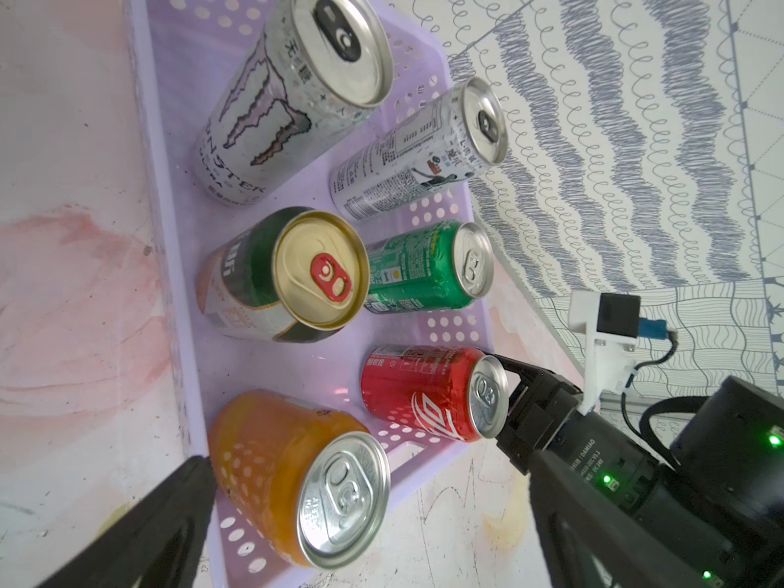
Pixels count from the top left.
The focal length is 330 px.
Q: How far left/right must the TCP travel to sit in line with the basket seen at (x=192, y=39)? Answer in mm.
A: Lining my fingers up with the basket seen at (x=192, y=39) takes a sideways move of 131 mm to the left.
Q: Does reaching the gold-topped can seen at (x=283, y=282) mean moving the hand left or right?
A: The lateral correction needed for the gold-topped can seen at (x=283, y=282) is to the left.
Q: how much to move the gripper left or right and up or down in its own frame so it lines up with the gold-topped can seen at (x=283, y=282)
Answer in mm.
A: In the tool frame, pointing the fingers straight at the gold-topped can seen at (x=283, y=282) calls for a shift of 39 mm to the left and 23 mm up.
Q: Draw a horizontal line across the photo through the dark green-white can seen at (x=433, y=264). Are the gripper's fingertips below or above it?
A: In the photo, the gripper's fingertips are below the dark green-white can seen at (x=433, y=264).
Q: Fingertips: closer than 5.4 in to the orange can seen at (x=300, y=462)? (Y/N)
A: Y.
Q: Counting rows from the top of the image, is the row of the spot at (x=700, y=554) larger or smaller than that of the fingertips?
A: The row number is larger for the spot at (x=700, y=554).
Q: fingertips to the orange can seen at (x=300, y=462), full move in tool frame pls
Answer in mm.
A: The fingertips will meet the orange can seen at (x=300, y=462) after a gripper-frame move of 33 mm to the left, 48 mm down and 39 mm forward.
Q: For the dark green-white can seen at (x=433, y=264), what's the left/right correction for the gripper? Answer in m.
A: The side offset from the fingertips to the dark green-white can seen at (x=433, y=264) works out to 0.046 m to the right.
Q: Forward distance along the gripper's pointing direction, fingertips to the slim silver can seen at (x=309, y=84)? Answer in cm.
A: For the fingertips to be even with the slim silver can seen at (x=309, y=84), the arm must advance 9.0 cm.
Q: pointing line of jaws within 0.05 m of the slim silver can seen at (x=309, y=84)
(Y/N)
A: N.
